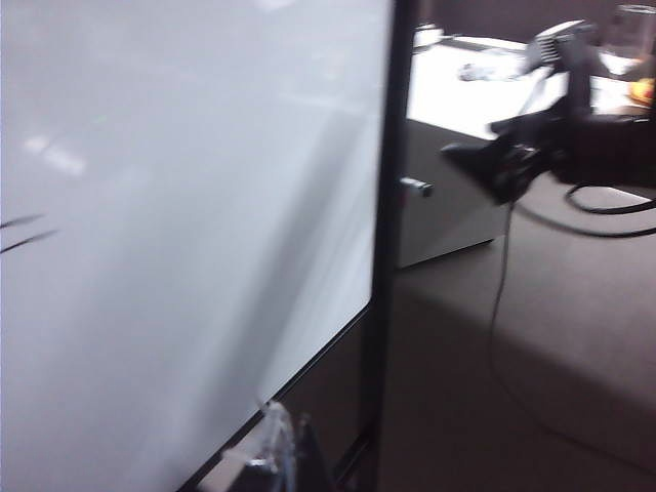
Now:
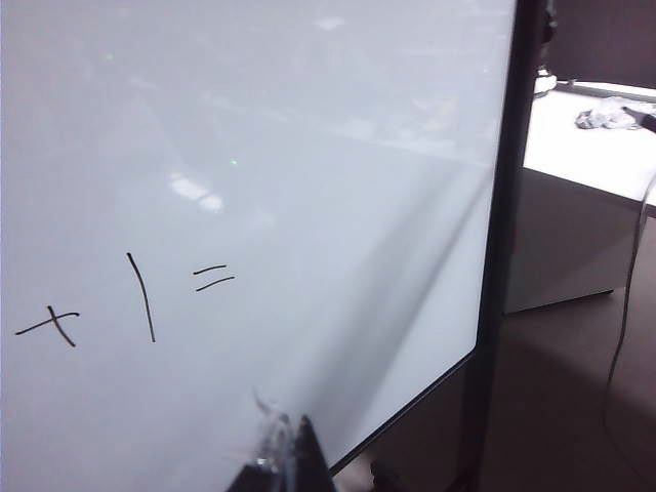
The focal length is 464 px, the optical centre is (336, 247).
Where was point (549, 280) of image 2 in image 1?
[437, 233]
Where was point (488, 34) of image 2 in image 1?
out of view
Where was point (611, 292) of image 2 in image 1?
[491, 241]
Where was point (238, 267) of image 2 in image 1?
[59, 217]
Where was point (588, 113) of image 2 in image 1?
[469, 66]
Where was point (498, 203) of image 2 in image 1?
[386, 145]
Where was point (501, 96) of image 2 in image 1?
[384, 21]
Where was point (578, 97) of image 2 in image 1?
[461, 51]
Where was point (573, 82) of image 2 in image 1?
[454, 37]
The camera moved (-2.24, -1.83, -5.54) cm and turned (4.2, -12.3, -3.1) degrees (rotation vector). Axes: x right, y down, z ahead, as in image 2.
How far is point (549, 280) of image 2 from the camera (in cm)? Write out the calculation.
Match in image 1: (437, 233)
Lens distortion: small
Without the rotation = (437, 233) rotated by (-4.2, 12.3, 3.1) degrees = (548, 276)
Disparity in y = 276 - 280 = -4 px, too small to triangulate
Estimated depth ~ 168.1 cm
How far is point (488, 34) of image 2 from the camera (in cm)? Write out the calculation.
Match in image 1: out of view, so can't triangulate
Estimated depth ~ 44.4 cm
